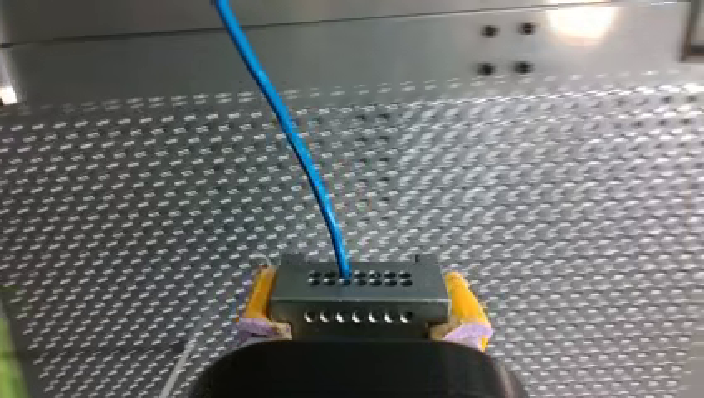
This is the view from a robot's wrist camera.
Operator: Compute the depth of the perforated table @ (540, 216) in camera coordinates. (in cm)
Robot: Approximately 47.0 cm.
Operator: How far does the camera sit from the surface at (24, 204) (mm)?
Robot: The depth is 479 mm.
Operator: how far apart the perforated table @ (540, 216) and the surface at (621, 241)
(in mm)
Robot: Roughly 84 mm in a straight line.
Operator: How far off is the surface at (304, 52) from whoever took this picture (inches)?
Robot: It's roughly 16.4 in from the lens.
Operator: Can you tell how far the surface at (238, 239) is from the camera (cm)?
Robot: Estimated at 48.9 cm.
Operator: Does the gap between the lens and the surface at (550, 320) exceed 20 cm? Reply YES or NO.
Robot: YES
